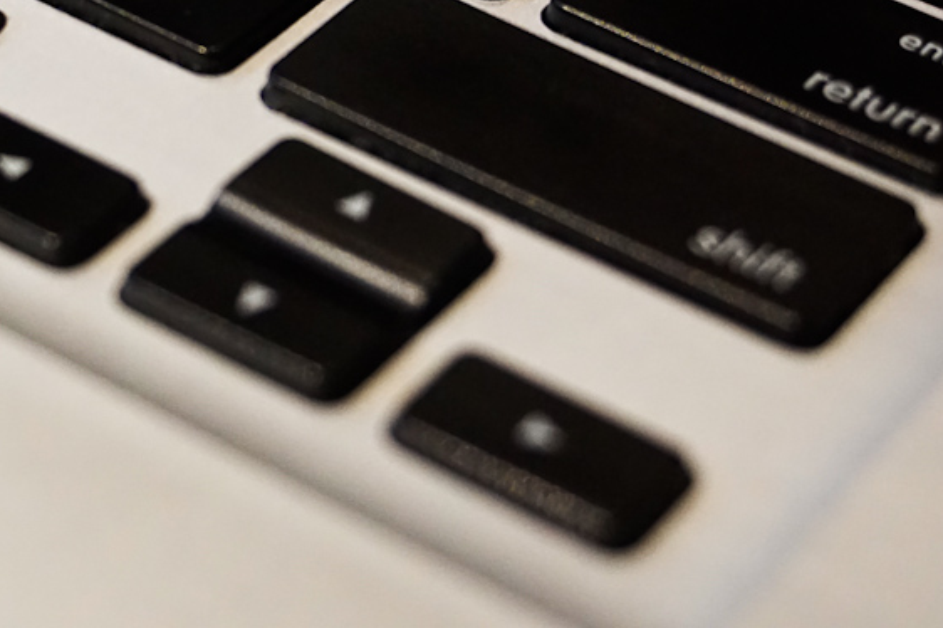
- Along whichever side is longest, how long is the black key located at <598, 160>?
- Probably 1.5 inches.
